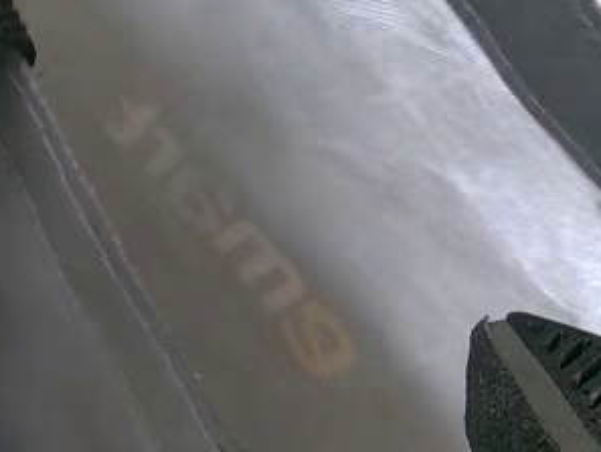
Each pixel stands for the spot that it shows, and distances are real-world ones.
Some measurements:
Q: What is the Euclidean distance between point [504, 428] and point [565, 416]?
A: 1.3 cm
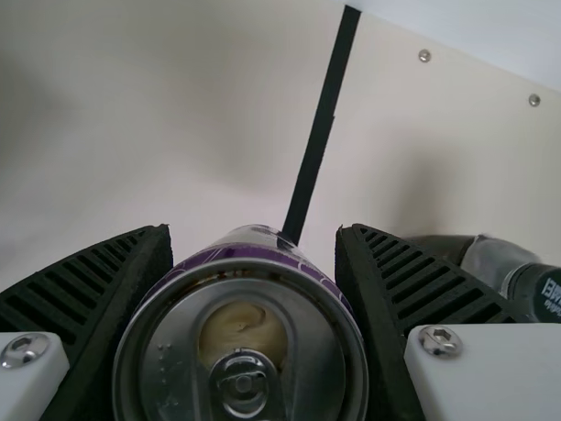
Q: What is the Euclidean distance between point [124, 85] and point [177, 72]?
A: 5.0 cm
